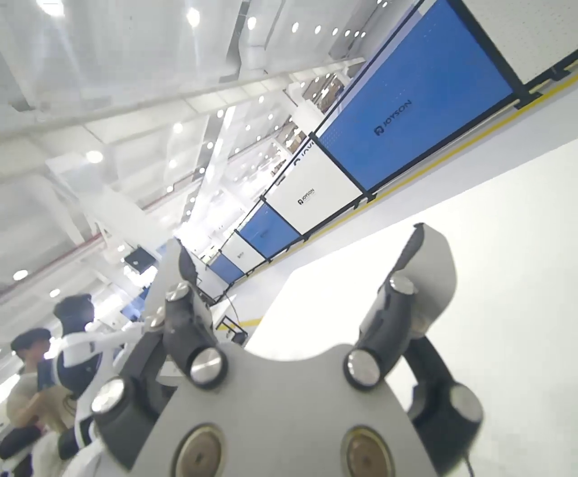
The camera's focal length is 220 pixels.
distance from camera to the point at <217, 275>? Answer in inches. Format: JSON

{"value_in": 197}

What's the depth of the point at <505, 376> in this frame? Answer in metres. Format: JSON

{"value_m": 0.18}

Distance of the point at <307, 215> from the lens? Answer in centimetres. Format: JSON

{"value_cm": 314}

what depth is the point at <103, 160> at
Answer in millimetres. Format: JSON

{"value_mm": 5456}

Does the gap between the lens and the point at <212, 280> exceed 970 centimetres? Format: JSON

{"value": false}

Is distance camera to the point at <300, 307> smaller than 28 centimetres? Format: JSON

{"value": false}

